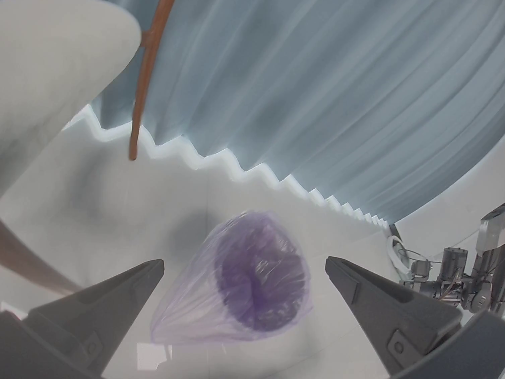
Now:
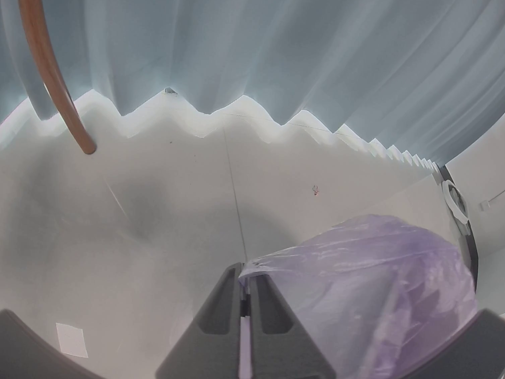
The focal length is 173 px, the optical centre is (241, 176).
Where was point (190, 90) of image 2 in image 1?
[196, 141]
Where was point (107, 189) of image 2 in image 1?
[141, 183]
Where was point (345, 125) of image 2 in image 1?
[290, 176]
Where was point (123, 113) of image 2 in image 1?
[157, 144]
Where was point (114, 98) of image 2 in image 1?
[154, 134]
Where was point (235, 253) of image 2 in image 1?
[201, 232]
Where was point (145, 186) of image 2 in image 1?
[161, 187]
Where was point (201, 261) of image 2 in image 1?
[184, 230]
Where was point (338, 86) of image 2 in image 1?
[286, 152]
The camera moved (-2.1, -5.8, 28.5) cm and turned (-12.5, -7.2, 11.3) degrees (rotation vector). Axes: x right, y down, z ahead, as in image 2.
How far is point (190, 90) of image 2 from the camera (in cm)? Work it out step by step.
Same point in image 1: (196, 141)
Lens distortion: too large to triangulate
Depth ≈ 33.6 cm
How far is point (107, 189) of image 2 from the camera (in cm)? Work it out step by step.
Same point in image 1: (141, 183)
Lens distortion: too large to triangulate
Depth ≈ 25.6 cm
